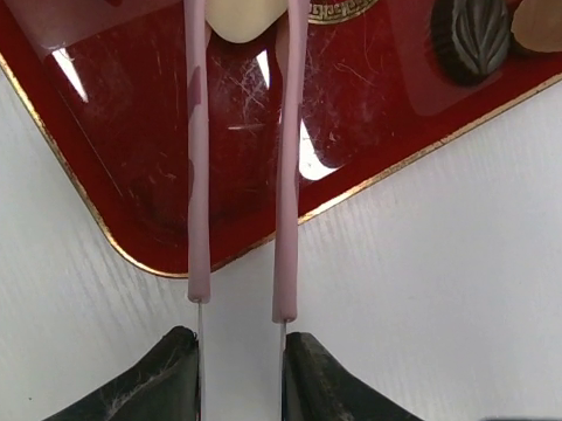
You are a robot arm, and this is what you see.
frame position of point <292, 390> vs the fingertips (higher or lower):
lower
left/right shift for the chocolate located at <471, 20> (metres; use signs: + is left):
-0.079
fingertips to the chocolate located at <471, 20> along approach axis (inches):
3.8
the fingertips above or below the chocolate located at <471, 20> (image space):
below
